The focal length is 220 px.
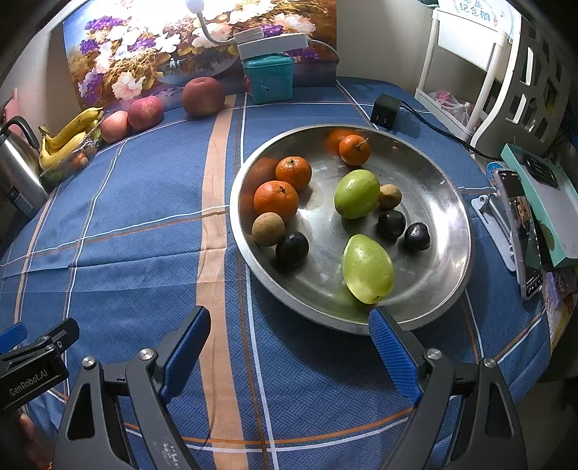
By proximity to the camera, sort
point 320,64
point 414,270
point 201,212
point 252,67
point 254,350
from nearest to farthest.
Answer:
1. point 254,350
2. point 414,270
3. point 201,212
4. point 252,67
5. point 320,64

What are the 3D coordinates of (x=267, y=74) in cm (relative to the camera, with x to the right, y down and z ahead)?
(-3.3, -28.1, 27.6)

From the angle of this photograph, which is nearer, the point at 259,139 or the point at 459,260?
the point at 459,260

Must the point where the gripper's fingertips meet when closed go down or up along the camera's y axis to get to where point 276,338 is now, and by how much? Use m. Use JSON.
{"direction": "down", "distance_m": 0.030}

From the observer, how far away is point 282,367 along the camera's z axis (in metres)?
0.145

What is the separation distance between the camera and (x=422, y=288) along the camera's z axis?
164mm

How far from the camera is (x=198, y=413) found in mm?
125

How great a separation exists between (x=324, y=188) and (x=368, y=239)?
8.8 centimetres

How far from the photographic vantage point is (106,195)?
23.9 centimetres

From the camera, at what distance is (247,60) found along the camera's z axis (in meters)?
0.262

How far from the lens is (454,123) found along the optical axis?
0.329 m

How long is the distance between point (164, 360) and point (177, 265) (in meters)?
0.137

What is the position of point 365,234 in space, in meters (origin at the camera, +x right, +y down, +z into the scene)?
(0.072, -0.014, 0.198)

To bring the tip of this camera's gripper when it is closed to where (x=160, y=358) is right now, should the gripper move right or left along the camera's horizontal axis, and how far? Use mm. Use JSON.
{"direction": "left", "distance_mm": 48}

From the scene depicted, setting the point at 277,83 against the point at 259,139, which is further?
the point at 277,83

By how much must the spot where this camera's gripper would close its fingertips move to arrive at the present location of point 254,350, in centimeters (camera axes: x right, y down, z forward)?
(-2.6, 3.9, 2.2)

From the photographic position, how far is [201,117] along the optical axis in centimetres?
30.9

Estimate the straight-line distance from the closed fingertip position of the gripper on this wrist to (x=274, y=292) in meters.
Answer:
0.017

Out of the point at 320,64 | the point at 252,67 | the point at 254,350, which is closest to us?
the point at 254,350

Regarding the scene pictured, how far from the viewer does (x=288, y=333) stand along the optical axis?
0.157 metres

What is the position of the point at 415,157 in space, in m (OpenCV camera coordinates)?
(0.151, -0.108, 0.214)

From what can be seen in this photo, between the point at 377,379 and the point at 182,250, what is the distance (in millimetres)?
200

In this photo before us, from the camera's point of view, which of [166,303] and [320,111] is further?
[320,111]

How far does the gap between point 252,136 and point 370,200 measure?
0.182 metres

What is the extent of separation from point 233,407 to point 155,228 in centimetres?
18.8

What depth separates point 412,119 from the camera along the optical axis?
310 mm

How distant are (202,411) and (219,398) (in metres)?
0.019
